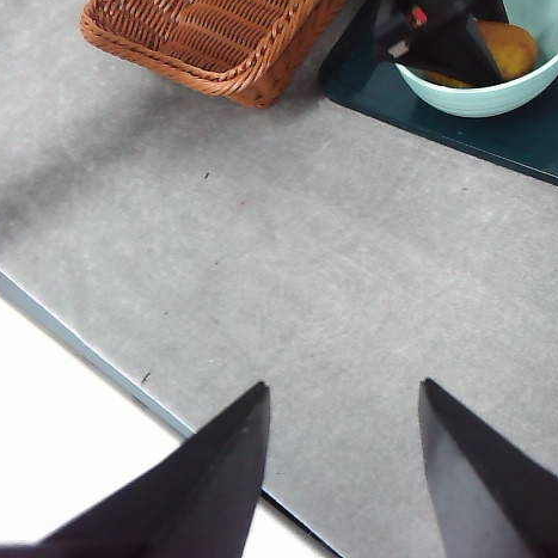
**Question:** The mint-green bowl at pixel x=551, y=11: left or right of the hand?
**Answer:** Right

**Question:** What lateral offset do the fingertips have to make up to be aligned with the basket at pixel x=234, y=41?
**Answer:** Left 9.0cm

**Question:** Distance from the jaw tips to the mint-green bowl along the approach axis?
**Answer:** 27.9cm

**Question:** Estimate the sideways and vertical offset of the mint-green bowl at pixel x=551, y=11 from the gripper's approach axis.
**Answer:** Right 13.4cm, up 10.1cm

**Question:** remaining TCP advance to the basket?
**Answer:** 39.0cm

